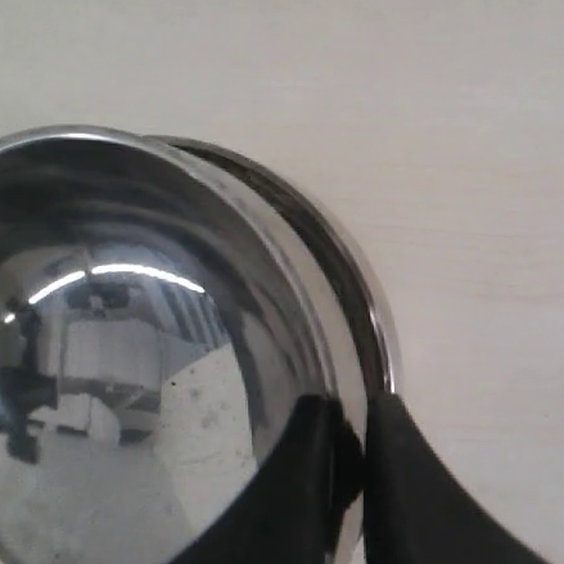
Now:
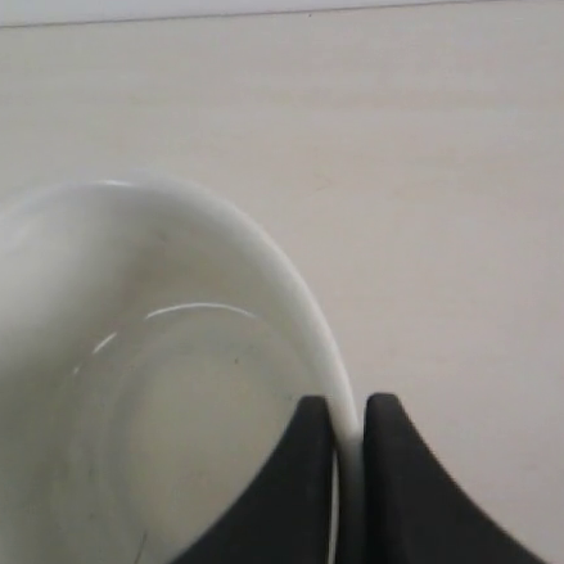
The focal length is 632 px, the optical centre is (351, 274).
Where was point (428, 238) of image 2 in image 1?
out of view
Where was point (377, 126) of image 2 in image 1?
out of view
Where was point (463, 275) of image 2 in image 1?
out of view
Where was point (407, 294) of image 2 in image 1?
out of view
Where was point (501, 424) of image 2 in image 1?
out of view
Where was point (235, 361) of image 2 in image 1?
out of view
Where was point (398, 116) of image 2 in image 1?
out of view
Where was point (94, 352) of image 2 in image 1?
out of view
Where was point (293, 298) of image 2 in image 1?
out of view
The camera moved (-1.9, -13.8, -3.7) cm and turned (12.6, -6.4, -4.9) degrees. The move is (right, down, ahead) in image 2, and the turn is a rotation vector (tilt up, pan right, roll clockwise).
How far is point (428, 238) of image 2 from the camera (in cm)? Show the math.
Same point in image 1: out of view, so can't triangulate
Estimated depth: about 30.2 cm
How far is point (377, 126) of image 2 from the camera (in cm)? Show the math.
Same point in image 1: out of view, so can't triangulate
Estimated depth: about 32.5 cm
